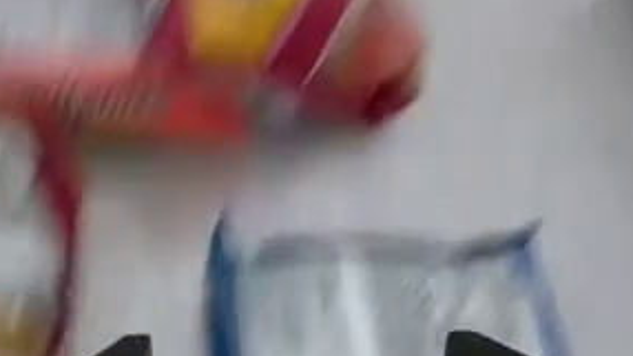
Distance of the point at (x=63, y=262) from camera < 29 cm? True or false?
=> True
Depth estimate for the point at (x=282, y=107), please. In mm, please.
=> 243 mm.
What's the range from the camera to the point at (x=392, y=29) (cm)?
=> About 25.3 cm from the camera.
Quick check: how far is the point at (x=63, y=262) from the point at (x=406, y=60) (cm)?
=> Looks like 13.6 cm.
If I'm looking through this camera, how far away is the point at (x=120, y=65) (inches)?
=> I'd estimate 8.8 in.
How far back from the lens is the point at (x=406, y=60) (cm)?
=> About 25.9 cm from the camera.
